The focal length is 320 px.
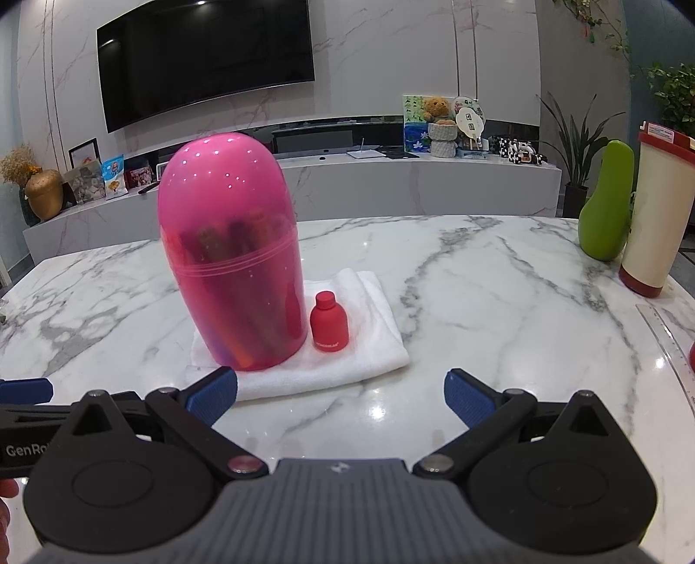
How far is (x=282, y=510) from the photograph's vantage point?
0.043 m

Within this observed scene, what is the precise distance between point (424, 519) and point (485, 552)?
0.012 m

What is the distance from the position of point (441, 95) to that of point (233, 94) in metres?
1.032

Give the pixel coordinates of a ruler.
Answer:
(669,342)

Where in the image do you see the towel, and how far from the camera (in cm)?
[347, 364], 21.3 cm

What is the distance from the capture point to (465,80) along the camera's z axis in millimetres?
1283

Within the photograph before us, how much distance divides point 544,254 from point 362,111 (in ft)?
4.501

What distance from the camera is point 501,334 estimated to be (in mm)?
239

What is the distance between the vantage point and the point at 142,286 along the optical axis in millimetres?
351

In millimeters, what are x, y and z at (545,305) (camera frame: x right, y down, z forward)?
(190, 11, 262)

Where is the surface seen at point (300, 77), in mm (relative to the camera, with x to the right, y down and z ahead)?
(-191, -993, 1252)

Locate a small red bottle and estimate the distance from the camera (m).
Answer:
(329, 322), 0.219 m

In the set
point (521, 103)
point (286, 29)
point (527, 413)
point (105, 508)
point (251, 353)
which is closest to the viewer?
point (105, 508)

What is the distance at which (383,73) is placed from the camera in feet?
4.260

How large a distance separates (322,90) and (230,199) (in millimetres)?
1518

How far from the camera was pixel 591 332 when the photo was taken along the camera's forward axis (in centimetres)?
22.4

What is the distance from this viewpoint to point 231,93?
1281 mm

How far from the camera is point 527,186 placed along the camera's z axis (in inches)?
51.91

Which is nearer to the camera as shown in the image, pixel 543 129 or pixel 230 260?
pixel 230 260

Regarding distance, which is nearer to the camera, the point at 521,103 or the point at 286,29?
the point at 286,29
